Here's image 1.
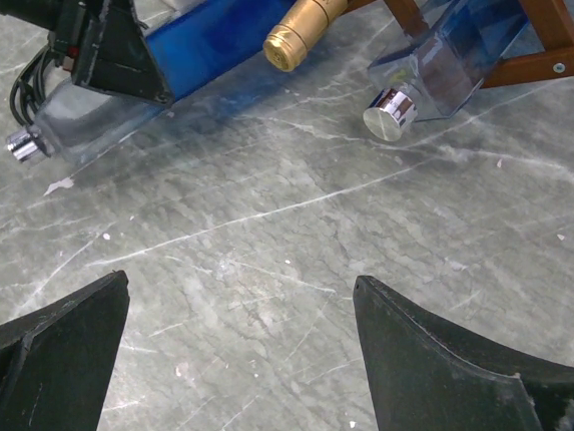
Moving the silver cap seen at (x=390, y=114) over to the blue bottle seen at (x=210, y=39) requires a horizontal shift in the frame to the left.
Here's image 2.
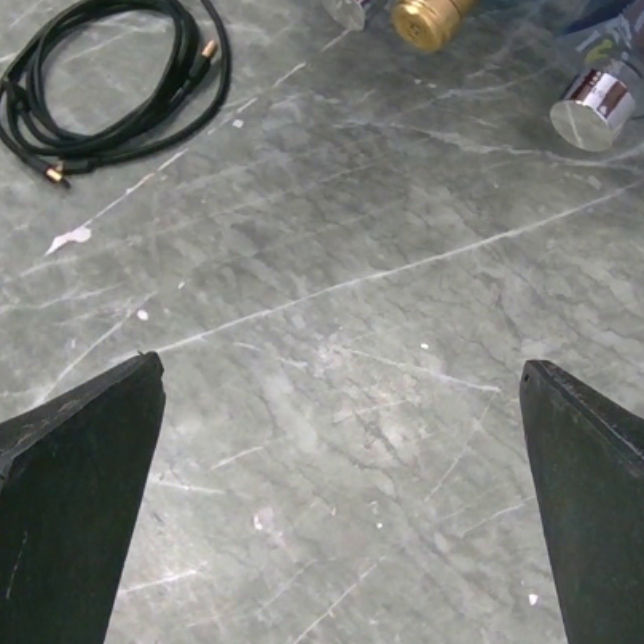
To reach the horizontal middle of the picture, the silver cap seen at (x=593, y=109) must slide left.
